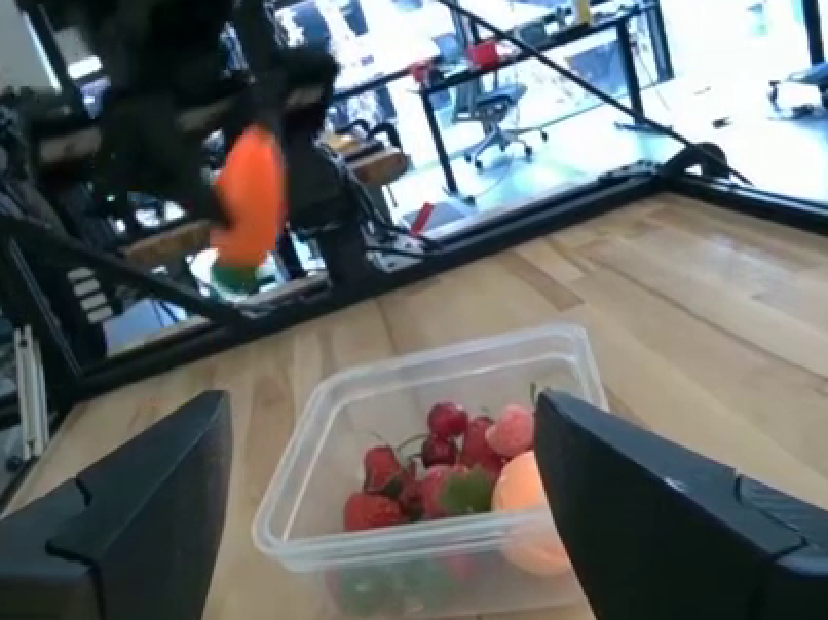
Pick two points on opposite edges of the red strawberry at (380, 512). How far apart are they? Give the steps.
Physical size ≈ 3.1 cm
Opposite edges: (344, 512), (401, 512)
Size in the image = 401 - 344 = 57 px
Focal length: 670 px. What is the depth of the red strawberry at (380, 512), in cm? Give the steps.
Distance from the camera = focal length × physical size / size in the image = 670 × 3.1 / 57 = 36.4 cm
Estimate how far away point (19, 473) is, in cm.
66.4
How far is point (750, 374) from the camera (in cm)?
40.7
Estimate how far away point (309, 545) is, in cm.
30.2
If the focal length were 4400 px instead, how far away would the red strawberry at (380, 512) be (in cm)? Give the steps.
Distance from the camera = focal length × physical size / size in the image = 4400 × 3.1 / 57 = 239.3 cm
